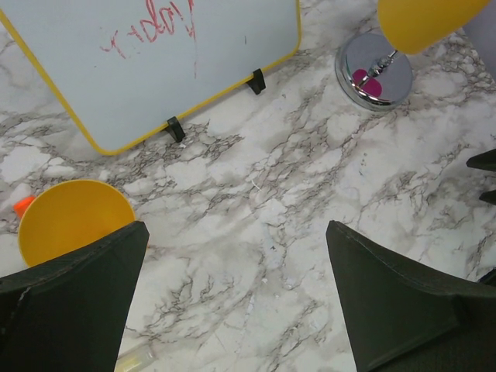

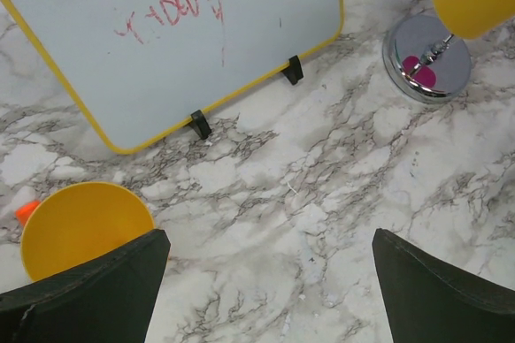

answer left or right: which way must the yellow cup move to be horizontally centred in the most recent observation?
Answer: right
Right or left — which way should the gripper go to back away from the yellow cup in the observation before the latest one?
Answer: right
